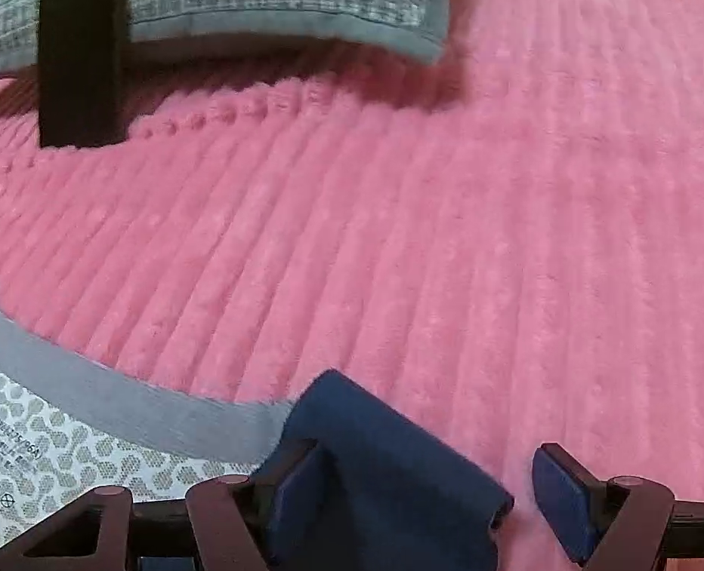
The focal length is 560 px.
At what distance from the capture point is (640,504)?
3.07 inches

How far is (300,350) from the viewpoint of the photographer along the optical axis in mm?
159

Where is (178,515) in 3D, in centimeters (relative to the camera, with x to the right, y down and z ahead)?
(-2.9, 3.7, 8.5)

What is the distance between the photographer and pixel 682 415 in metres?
0.130

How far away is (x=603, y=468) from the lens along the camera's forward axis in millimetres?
124

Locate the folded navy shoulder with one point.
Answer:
[396,477]

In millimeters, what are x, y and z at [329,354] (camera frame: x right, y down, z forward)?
(-6, 19, 157)

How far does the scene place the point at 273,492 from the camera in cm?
9.4

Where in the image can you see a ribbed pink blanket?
[653, 176]

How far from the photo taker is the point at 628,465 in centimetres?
12.4

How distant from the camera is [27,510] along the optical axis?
134mm

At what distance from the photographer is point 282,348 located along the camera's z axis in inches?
6.31
